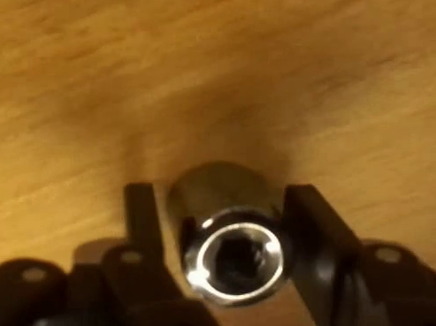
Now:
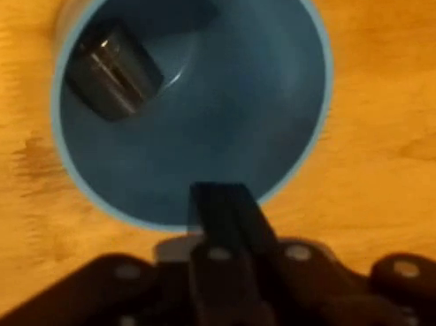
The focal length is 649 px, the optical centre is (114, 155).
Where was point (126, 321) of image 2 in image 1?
on the gripper
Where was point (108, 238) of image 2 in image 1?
out of view
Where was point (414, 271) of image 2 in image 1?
on the gripper
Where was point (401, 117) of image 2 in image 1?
out of view
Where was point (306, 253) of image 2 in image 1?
on the gripper
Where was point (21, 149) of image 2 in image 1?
out of view
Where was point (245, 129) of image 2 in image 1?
out of view
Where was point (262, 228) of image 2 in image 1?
on the gripper
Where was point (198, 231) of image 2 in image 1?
on the gripper
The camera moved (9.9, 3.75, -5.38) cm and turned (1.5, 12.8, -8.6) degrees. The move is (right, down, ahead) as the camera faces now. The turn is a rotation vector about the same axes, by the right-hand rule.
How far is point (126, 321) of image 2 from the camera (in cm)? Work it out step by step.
Match in image 1: it moves with the camera, so can't triangulate
Depth by eye ≈ 11.5 cm
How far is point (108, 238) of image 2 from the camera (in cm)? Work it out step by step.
Match in image 1: out of view, so can't triangulate
Depth by eye ≈ 27.5 cm
